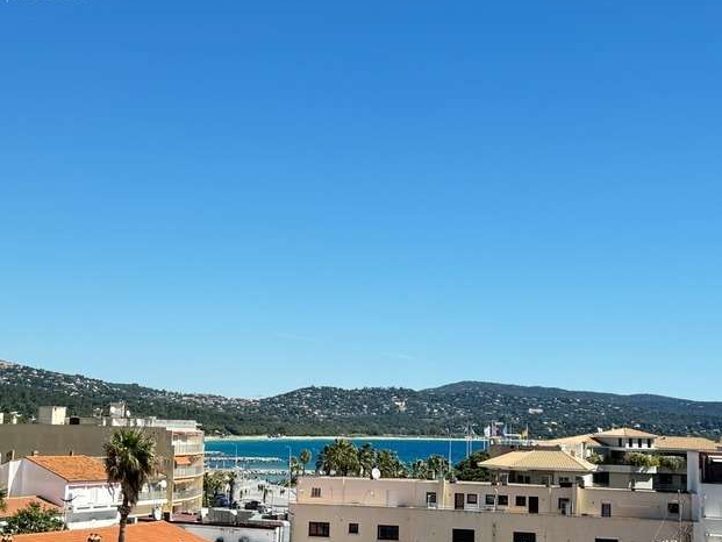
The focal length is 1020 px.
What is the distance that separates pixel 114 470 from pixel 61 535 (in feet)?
35.7

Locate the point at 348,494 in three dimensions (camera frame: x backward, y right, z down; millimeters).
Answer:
(-77492, -975, 17063)

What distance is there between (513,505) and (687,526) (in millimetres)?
13195

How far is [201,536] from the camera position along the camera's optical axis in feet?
188

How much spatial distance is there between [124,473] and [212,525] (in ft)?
54.3

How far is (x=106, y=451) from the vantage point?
4505cm

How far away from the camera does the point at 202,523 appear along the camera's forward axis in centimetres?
5991

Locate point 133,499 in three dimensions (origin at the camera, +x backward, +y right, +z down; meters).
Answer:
(-44.44, -9.98, 10.01)

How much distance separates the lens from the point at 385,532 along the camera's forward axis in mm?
74706

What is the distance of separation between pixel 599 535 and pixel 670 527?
490 cm

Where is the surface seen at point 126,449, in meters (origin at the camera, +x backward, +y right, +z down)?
(-44.16, -10.20, 7.76)

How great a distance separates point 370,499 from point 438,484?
5.31 metres

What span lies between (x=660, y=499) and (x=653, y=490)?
12.3ft

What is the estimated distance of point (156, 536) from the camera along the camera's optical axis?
52955mm

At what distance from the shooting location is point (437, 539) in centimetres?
7398

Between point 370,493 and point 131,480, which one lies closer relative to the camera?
point 131,480

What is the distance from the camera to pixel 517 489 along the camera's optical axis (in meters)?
76.2

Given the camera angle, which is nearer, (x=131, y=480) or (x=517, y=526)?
(x=131, y=480)

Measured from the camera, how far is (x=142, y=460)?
146 feet

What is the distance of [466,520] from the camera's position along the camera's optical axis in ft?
242

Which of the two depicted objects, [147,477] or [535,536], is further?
[535,536]
